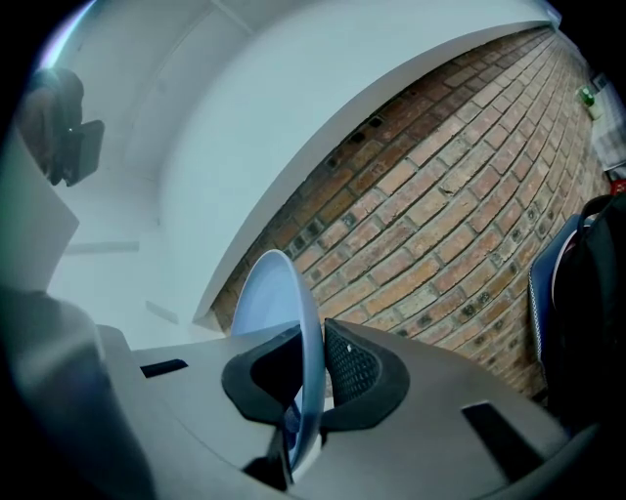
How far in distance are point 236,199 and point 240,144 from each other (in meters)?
0.19

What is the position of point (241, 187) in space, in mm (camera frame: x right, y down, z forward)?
(-215, -177, 383)

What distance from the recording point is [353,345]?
7.1cm

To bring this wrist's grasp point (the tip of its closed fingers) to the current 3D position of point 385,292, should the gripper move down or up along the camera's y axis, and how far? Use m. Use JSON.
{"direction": "down", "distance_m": 0.064}

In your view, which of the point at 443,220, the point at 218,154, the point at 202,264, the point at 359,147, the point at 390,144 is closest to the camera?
the point at 443,220

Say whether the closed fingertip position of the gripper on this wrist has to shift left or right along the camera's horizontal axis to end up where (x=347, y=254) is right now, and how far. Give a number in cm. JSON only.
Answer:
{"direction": "right", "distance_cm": 9.8}

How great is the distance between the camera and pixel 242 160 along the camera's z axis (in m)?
0.38

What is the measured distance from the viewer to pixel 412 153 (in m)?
0.32

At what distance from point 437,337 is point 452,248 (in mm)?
248

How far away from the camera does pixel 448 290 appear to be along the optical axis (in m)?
0.30

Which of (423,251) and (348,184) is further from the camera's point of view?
(348,184)

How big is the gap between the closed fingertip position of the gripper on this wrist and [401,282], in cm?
34.1

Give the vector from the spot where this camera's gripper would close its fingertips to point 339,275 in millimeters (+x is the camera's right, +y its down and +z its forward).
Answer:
(78, 25, 323)

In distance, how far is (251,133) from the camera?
362 millimetres

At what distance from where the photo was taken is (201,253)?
513 mm

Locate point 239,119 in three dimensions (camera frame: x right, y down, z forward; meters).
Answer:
(-0.275, -0.467, 0.394)

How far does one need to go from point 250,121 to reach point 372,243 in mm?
536

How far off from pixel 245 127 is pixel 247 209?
0.973 ft

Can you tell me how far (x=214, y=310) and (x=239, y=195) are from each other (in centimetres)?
79.6

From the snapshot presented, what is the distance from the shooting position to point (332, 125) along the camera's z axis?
28.6cm

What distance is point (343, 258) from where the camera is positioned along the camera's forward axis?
42.2 cm

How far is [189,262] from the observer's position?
22.80 inches

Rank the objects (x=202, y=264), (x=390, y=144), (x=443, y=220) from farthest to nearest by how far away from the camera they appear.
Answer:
(x=202, y=264) > (x=390, y=144) > (x=443, y=220)

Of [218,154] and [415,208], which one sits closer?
[415,208]

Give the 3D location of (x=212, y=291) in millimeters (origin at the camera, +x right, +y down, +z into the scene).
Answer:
(-481, 197, 598)

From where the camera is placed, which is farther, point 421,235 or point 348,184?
point 348,184

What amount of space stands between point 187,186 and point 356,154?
79.8 centimetres
